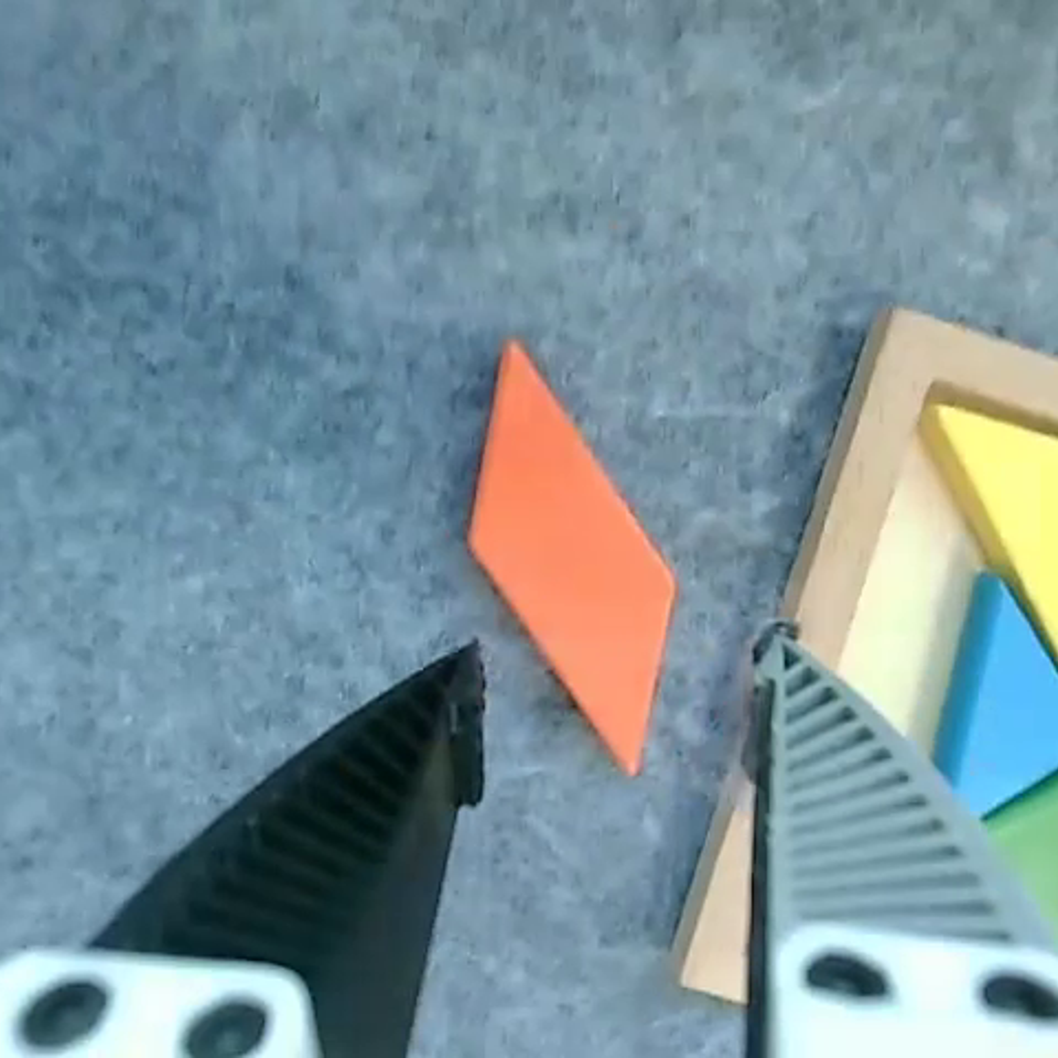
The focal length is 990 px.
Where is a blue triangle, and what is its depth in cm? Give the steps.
Position in the image: (1017, 726)
Endpoints: (942, 719), (1048, 655)
Span in the image = √((1048 − 942)² + (719 − 655)²) = 124 px
Actual span ≈ 2.0 cm
Depth = focal length × actual span ÷ span in the image = 990 × 2.0 ÷ 124 = 16.0 cm
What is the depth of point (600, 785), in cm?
17.5
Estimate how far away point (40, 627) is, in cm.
16.6
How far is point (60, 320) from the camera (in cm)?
16.2
